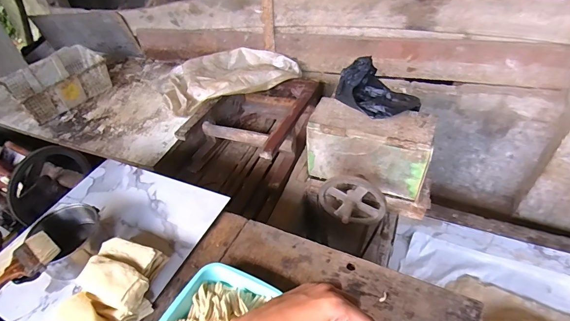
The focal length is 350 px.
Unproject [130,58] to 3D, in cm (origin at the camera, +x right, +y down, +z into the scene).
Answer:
(-95.9, -63.0, 212.6)

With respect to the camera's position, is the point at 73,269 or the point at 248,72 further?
the point at 248,72

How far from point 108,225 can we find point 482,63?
5.176 ft

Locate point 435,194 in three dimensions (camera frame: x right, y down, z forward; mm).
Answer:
(863, 195, 2046)

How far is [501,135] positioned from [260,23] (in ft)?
4.145

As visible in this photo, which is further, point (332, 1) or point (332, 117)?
point (332, 1)

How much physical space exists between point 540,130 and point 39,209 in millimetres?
1983

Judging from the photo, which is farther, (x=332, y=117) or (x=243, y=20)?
(x=243, y=20)

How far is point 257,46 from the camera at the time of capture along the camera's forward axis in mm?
1835

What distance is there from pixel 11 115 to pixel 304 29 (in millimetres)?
1572

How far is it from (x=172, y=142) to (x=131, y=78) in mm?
792

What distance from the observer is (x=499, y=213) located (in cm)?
186.3

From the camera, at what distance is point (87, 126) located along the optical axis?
164.8cm

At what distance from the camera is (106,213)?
931 millimetres

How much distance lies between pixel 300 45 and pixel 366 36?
32.3cm

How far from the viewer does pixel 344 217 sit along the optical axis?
3.303 feet

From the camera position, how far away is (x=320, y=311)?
0.349 m

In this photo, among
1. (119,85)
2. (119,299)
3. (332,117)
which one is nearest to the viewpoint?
(119,299)

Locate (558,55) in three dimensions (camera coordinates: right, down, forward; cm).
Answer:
(110.0, -42.5, 147.2)

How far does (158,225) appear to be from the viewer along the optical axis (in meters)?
0.890

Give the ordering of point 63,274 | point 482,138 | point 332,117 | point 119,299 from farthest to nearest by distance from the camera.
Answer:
point 482,138, point 332,117, point 63,274, point 119,299

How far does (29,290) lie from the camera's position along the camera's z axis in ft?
2.481

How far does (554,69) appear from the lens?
4.946ft
